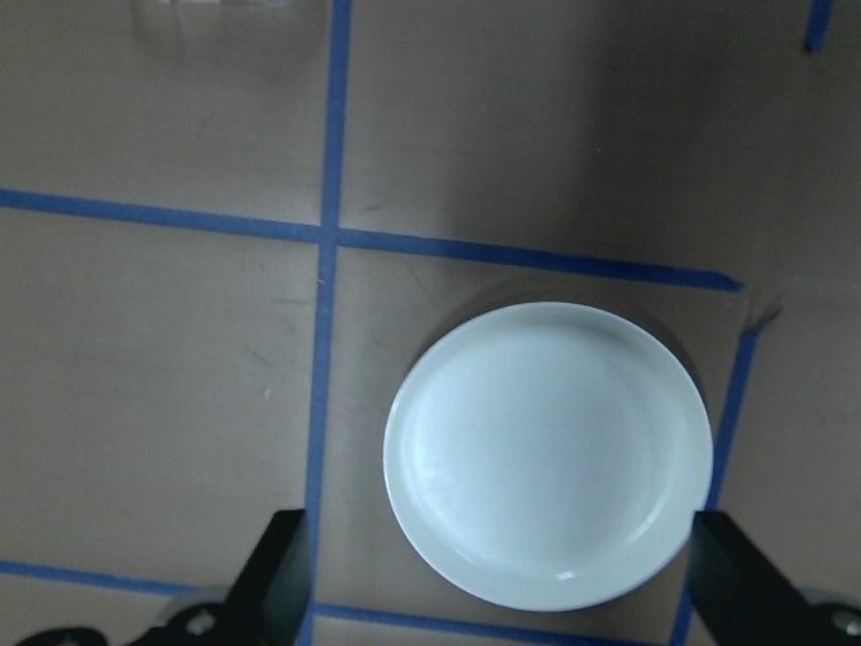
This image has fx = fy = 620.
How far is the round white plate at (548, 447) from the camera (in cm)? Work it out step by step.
Actual span ≈ 18.3 cm
Edges: (384, 456), (710, 456)
Span in pixels = 710 - 384 = 326 px
Distance from the camera = focal length × actual span / span in pixels = 620 × 18.3 / 326 = 34.8 cm
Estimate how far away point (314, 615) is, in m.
0.40
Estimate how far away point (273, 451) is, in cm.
37.6
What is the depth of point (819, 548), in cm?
37.4
